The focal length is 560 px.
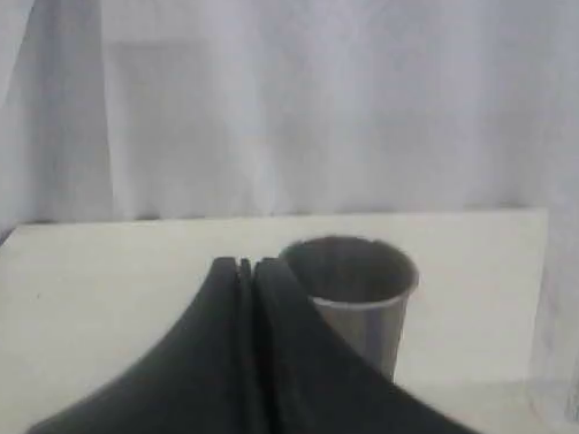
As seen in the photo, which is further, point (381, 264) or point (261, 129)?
point (261, 129)

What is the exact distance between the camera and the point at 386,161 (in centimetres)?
70.4

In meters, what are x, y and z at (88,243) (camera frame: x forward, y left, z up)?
(0.646, 0.232, -0.030)

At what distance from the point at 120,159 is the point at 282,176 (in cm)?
19.7

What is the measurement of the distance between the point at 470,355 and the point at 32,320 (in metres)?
0.378

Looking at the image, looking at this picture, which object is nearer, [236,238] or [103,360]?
[103,360]

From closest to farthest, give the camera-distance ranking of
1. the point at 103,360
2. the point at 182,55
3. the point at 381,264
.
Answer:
the point at 381,264 → the point at 103,360 → the point at 182,55

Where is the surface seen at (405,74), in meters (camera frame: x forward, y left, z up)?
(0.660, -0.135, 0.167)

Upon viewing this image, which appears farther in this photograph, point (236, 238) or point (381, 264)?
point (236, 238)

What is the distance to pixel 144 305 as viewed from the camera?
0.533 metres

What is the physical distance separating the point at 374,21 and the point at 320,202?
0.742ft

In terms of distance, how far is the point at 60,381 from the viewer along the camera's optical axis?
0.440 metres

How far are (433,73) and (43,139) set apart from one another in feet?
1.516

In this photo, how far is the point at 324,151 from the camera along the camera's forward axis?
0.689 metres

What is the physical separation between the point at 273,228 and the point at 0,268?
302 millimetres

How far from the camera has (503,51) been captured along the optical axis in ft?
2.172

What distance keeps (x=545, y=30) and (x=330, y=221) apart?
0.329 meters

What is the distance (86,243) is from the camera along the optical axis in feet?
2.120

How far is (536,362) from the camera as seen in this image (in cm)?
41.6

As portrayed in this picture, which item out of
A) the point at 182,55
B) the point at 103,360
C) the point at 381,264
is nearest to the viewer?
the point at 381,264

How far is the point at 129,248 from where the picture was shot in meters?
0.635

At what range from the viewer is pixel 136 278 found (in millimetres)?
578

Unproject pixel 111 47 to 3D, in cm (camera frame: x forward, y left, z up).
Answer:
(61.0, 19.8, 18.8)
